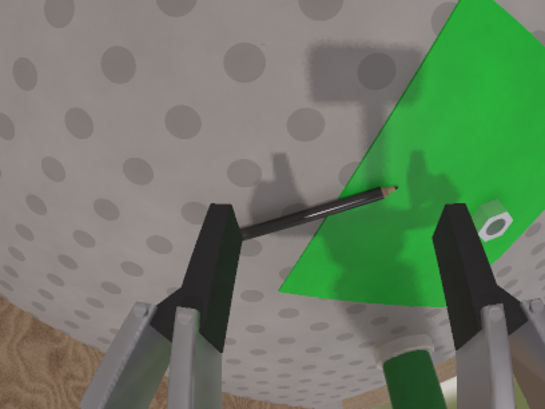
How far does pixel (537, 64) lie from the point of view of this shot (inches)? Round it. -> approx. 6 inches
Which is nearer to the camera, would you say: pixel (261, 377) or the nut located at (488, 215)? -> the nut located at (488, 215)
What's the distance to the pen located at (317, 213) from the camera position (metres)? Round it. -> approx. 0.22 metres
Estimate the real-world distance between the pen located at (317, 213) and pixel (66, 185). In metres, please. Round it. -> approx. 0.19 metres
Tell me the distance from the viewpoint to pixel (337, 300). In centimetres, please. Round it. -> approx. 32 centimetres
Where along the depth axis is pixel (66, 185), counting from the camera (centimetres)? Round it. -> approx. 22 centimetres
